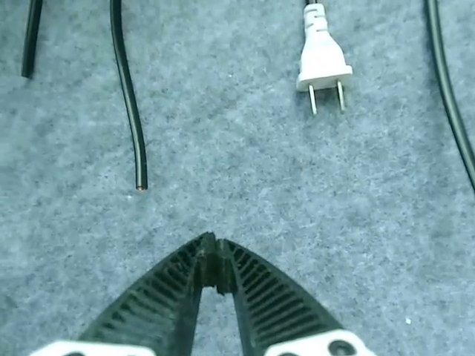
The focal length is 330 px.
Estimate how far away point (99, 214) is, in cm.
16.7
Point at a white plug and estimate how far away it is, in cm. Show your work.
Location: (325, 70)
Edge pixels: (301, 57), (345, 61)
Size in pixels = √((345 - 301)² + (61 - 57)²) = 44 px
Physical size ≈ 2.0 cm
Distance from the camera = focal length × physical size / size in pixels = 330 × 2.0 / 44 = 15.0 cm
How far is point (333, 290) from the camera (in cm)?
15.4
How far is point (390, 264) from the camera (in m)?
0.152
